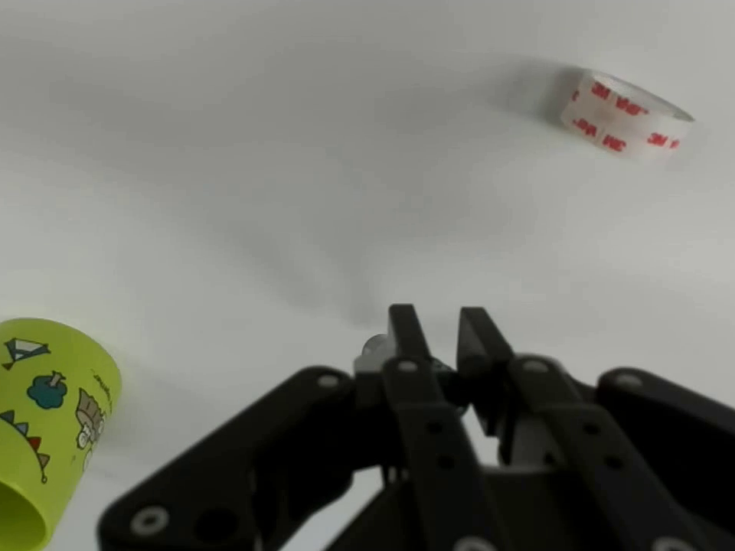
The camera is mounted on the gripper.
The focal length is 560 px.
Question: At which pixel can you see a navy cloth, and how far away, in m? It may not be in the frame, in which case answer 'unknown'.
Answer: unknown

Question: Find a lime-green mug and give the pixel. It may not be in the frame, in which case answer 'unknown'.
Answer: <12, 406>

